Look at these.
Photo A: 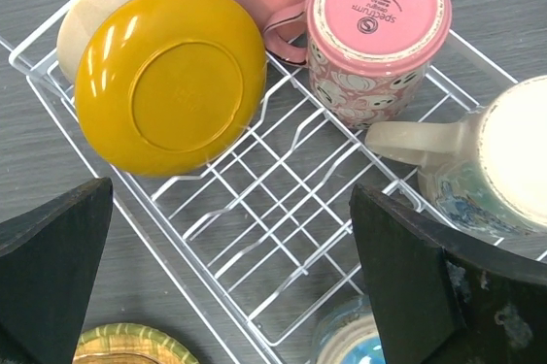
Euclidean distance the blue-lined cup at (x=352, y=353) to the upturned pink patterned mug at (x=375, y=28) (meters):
0.183
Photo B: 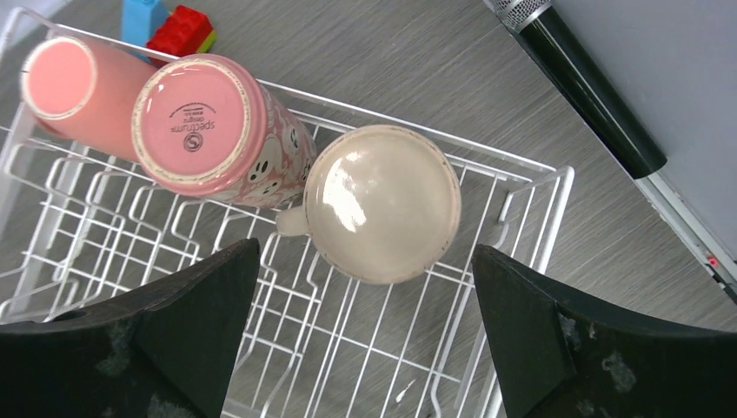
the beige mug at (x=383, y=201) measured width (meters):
0.074
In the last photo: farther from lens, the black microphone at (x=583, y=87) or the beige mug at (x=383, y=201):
black microphone
